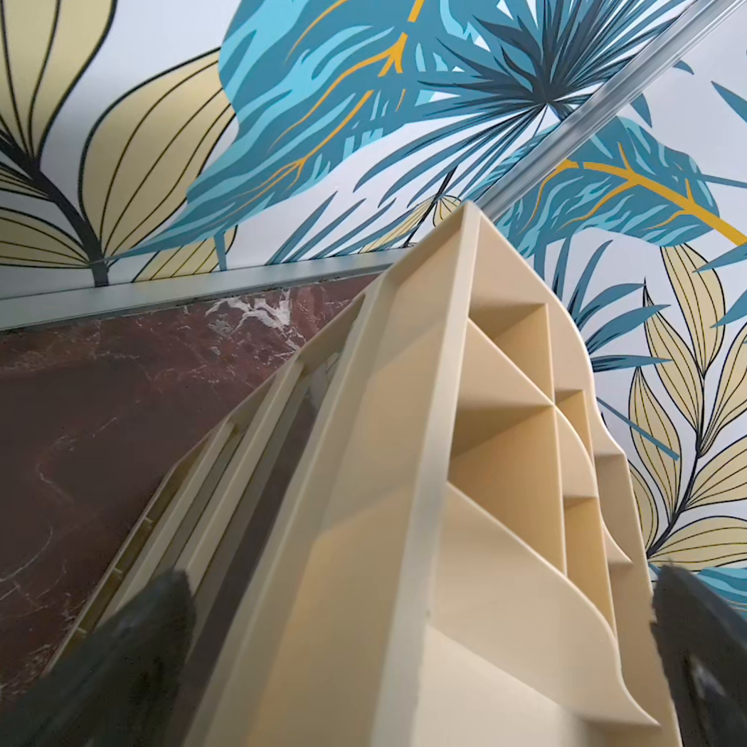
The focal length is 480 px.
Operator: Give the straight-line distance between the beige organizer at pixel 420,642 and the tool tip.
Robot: 0.7 inches
